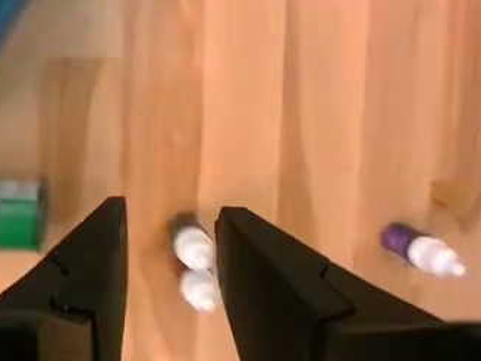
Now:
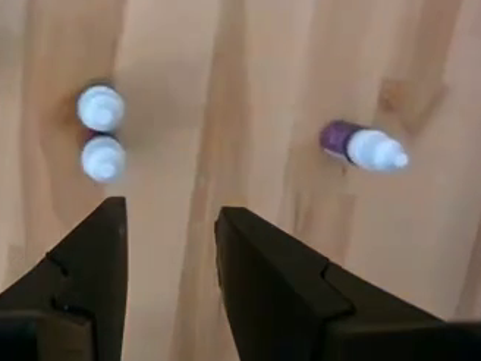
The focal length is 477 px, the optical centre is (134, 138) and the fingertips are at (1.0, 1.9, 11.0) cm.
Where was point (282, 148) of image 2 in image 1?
[347, 251]
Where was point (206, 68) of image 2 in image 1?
[274, 190]
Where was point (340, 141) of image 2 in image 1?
[400, 246]
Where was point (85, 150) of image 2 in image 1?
[185, 282]
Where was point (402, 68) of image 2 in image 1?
[448, 169]
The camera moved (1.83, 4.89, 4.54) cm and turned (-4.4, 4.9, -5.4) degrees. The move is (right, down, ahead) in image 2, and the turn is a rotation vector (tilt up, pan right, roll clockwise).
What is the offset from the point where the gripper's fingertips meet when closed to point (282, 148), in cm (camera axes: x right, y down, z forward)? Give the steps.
In image 1: (347, 251)
Lens distortion: small
With the camera's turn undone = (347, 251) rotated by (4.4, -4.9, 5.4) degrees = (288, 227)
Disparity in y = 227 - 148 = 79 px
Pixels from centre = 227 - 138 = 89 px
Depth = (focal length * move down - pixels from centre * move ahead) / disparity = (477 * 4.89 - 89 * 4.54) / 79 = (2332.53 - 404.06) / 79 = 1928.47 / 79 = 24.4 cm
Right of the camera = (x - centre x) * depth / focal length = (282 - 134) * 24.4 / 477 = 7.6 cm
Down from the camera = (y - centre y) * depth / focal length = (148 - 138) * 24.4 / 477 = 0.5 cm
From the fingertips = (right, down, depth) - fingertips = (7.6, 0.5, 24.4) - (1.0, 1.9, 11.0) = (6.6, -1.4, 13.4) cm
Between the fingers? no
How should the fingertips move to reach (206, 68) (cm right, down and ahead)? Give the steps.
In image 1: (274, 190)
Lens distortion: small
With the camera's turn undone = (274, 190) rotated by (4.4, -4.9, 5.4) degrees = (226, 163)
Disparity in y = 163 - 68 = 95 px
Pixels from centre = 163 - 138 = 25 px
Depth = (focal length * move down - pixels from centre * move ahead) / disparity = (477 * 4.89 - 25 * 4.54) / 95 = (2332.53 - 113.5) / 95 = 2219.03 / 95 = 23.4 cm
Right of the camera = (x - centre x) * depth / focal length = (206 - 134) * 23.4 / 477 = 3.5 cm
Down from the camera = (y - centre y) * depth / focal length = (68 - 138) * 23.4 / 477 = -3.4 cm
From the fingertips = (right, down, depth) - fingertips = (3.5, -3.4, 23.4) - (1.0, 1.9, 11.0) = (2.5, -5.3, 12.4) cm
Between the fingers? no
